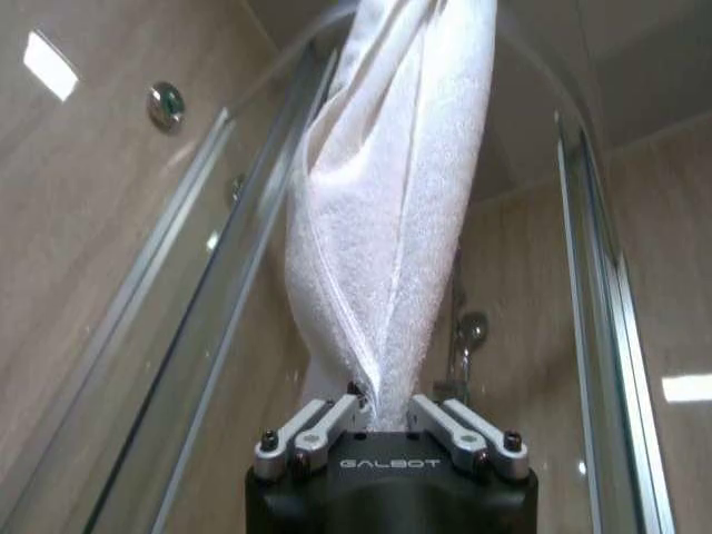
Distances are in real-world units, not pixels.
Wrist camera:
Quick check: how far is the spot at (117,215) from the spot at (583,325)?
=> approx. 38.1 inches
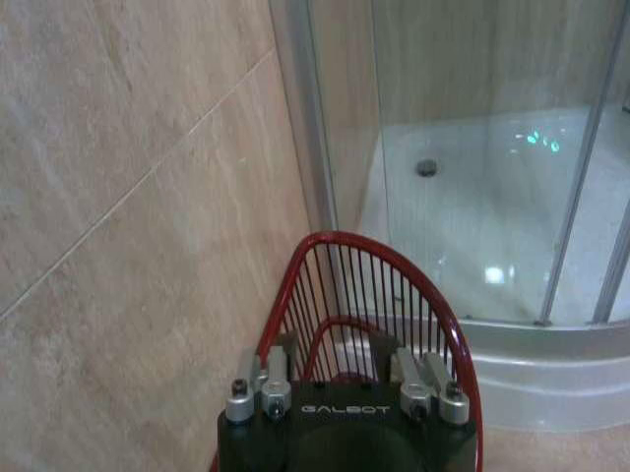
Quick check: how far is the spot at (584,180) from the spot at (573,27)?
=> approx. 6.4 inches
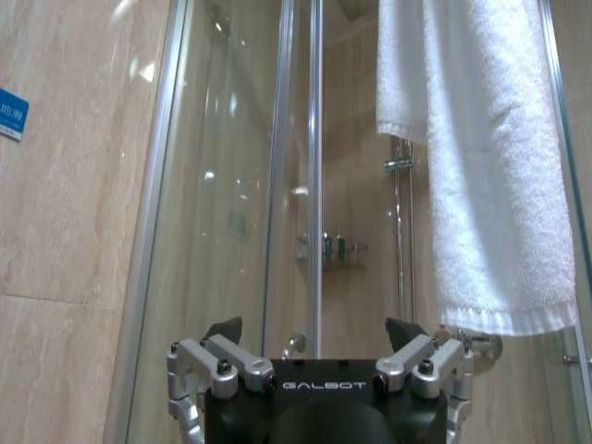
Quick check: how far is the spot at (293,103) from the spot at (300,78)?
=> approx. 1.6 inches
